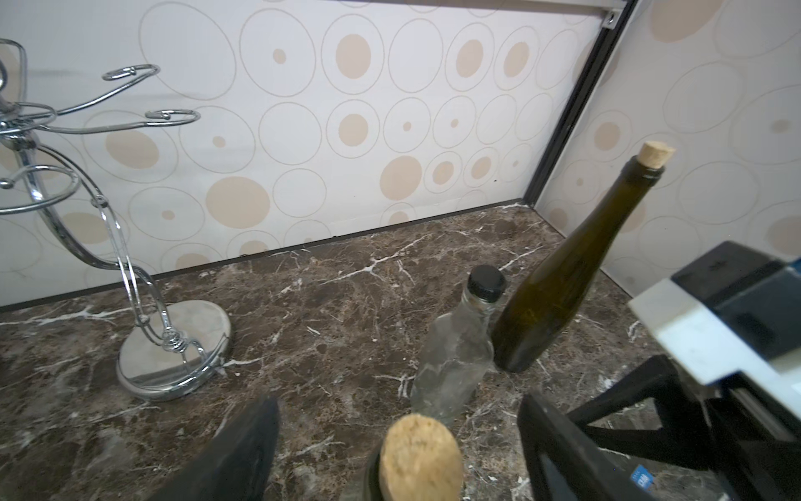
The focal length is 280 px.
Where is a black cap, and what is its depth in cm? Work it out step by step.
Position in the image: (485, 282)
Endpoints: (470, 274), (504, 290)
Apparent span = sqrt((504 - 470)^2 + (290 - 274)^2) = 38 px
Real span ≈ 2.7 cm
Depth = focal length * real span / apparent span = 280 * 2.7 / 38 = 19.9 cm
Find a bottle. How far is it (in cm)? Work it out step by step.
Position in the image: (540, 308)
Endpoints: (496, 365), (668, 146)
Apparent span = sqrt((668 - 496)^2 + (365 - 146)^2) = 278 px
Real span ≈ 34.2 cm
Depth = focal length * real span / apparent span = 280 * 34.2 / 278 = 34.4 cm
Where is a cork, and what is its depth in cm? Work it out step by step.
Position in the image: (421, 474)
Endpoints: (380, 457), (461, 457)
Apparent span = 461 - 380 = 81 px
Real span ≈ 2.2 cm
Depth = focal length * real span / apparent span = 280 * 2.2 / 81 = 7.6 cm
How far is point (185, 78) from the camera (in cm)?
38.7
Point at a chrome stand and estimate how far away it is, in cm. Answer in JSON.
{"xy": [171, 355], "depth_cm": 39.7}
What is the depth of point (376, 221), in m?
0.687
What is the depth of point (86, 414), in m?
0.359
